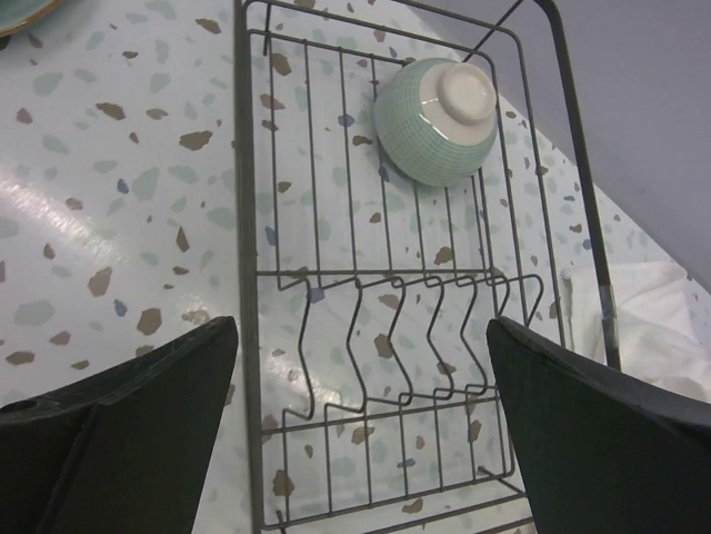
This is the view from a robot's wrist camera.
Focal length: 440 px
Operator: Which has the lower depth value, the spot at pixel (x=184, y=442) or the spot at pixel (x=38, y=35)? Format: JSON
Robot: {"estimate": "spot at pixel (x=184, y=442)"}
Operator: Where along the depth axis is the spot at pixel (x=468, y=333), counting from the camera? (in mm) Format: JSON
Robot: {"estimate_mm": 395}
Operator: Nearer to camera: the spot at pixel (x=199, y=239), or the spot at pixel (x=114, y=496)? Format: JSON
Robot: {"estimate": "spot at pixel (x=114, y=496)"}
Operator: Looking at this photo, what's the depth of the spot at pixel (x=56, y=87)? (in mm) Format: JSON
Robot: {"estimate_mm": 297}
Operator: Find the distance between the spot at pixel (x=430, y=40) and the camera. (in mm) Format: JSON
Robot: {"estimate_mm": 396}
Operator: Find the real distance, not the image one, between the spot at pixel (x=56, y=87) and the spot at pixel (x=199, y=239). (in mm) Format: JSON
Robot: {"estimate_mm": 140}
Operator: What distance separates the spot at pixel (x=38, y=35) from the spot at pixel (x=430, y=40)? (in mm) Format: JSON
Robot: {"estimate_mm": 305}
